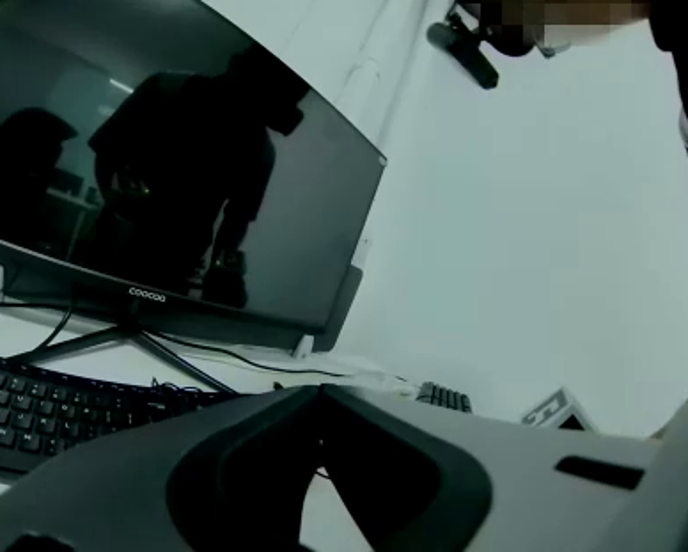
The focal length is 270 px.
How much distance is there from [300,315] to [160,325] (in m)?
0.235

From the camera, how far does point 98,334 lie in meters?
0.259

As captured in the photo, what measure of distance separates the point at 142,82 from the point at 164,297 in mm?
249

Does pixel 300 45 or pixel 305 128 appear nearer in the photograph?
pixel 305 128

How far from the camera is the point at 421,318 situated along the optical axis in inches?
35.59

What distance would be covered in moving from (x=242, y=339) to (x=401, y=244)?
70.9 centimetres

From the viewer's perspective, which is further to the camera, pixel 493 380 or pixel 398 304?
pixel 398 304

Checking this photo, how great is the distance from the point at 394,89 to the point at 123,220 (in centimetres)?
95.5

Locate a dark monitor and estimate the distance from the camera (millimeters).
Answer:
(155, 153), 236 millimeters

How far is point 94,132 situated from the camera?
185 millimetres

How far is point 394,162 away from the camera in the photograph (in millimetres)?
792

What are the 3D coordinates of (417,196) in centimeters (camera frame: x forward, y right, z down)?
(101.7, 29.3, -31.3)

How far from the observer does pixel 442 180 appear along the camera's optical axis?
3.163ft

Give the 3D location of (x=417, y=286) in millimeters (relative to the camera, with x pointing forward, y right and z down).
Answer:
(938, 261, 38)

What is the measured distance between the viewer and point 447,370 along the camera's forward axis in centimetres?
80.7

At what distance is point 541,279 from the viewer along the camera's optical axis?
0.700m

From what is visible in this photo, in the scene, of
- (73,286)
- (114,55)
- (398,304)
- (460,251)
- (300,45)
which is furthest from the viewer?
(398,304)

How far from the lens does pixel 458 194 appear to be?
91.4 centimetres
